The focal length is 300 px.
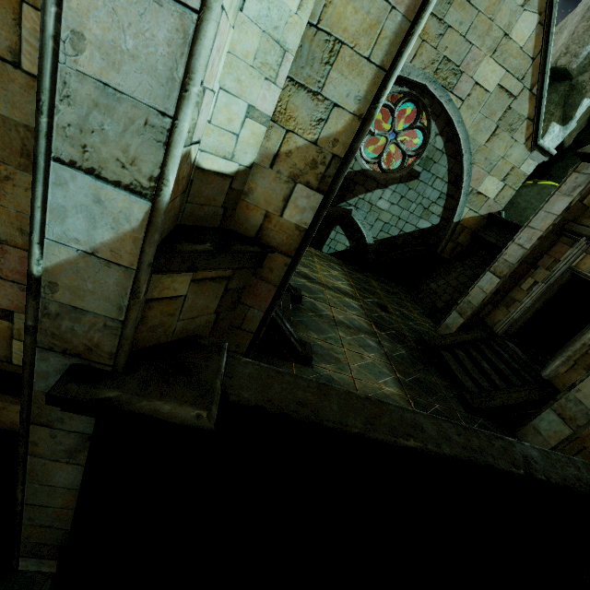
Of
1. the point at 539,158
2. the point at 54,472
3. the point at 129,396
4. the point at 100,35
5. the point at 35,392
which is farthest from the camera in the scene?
the point at 539,158

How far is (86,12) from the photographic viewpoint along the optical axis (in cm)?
155

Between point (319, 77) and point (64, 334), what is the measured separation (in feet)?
10.7

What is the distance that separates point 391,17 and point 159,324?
11.8 feet

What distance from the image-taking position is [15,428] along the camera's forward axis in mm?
3818

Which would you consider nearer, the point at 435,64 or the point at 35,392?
the point at 35,392

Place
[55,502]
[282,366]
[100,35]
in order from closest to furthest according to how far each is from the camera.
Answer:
[100,35] < [55,502] < [282,366]

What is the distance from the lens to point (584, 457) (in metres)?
6.35

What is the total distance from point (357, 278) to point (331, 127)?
9.23 metres

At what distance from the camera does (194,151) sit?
8.00 feet

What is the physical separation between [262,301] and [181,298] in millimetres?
1150

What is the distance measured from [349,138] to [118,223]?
233cm

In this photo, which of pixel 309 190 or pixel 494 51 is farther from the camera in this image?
pixel 494 51

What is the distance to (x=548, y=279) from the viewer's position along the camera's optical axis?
27.1 feet

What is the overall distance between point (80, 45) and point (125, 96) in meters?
0.29

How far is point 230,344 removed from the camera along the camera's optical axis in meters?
3.88

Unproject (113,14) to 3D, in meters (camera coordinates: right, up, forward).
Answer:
(-0.96, 1.48, 1.56)

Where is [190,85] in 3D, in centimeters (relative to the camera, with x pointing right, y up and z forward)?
(-60, 121, 170)

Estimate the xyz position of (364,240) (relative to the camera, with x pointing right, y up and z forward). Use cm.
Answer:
(296, 233, 1255)

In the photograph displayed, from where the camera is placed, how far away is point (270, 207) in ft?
11.0

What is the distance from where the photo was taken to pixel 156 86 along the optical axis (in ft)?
5.65

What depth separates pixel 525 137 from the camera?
11078mm

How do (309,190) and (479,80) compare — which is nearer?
(309,190)
